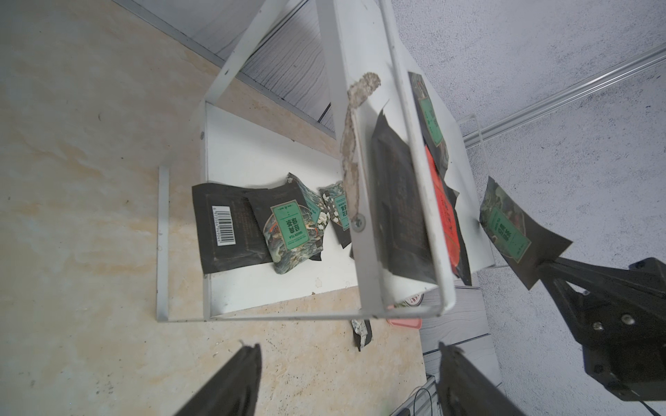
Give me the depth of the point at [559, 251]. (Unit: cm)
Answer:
Its depth is about 19.7 cm.
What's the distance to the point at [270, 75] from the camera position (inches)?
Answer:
It's 20.0 in away.
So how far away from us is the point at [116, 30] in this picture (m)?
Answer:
It's about 0.328 m away.
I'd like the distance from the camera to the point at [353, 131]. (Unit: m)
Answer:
Around 0.105 m.
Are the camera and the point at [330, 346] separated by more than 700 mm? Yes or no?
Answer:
No
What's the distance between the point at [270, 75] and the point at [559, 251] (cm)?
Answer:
Somewhere around 56.2 cm.
